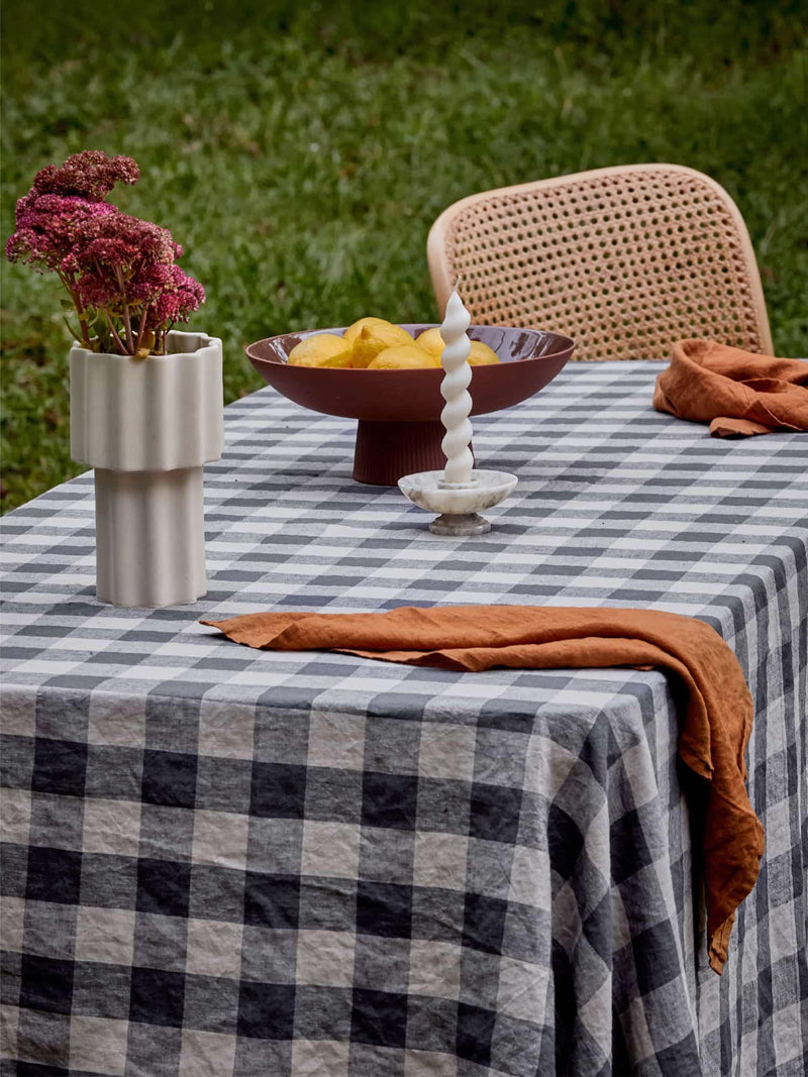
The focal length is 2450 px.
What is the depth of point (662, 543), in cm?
238.1
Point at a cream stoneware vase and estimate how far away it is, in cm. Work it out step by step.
Pixel: (147, 464)
Edge pixels: (147, 605), (174, 331)
Size in the image = sqrt((174 - 147)^2 + (605 - 331)^2) = 275 px
Actual size: about 24.9 cm
Depth = focal length * actual size / size in the image = 2450 * 24.9 / 275 = 221.8 cm
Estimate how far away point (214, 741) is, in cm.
200.8
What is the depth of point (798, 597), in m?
2.374
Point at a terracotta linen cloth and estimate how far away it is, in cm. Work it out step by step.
Pixel: (578, 648)
Edge pixels: (203, 623), (745, 769)
Size in the image = sqrt((745 - 203)^2 + (769 - 623)^2) = 561 px
Actual size: about 47.9 cm
Depth = focal length * actual size / size in the image = 2450 * 47.9 / 561 = 209.2 cm
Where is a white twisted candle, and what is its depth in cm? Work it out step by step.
Pixel: (456, 393)
Edge pixels: (456, 288), (456, 486)
Size in the image = 486 - 288 = 198 px
Actual size: about 19.9 cm
Depth = focal length * actual size / size in the image = 2450 * 19.9 / 198 = 246.2 cm
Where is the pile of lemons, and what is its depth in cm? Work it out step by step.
Pixel: (380, 348)
Edge pixels: (291, 350), (496, 354)
Size in the image = sqrt((496 - 291)^2 + (354 - 350)^2) = 205 px
Actual size: about 22.5 cm
Depth = focal length * actual size / size in the image = 2450 * 22.5 / 205 = 268.9 cm
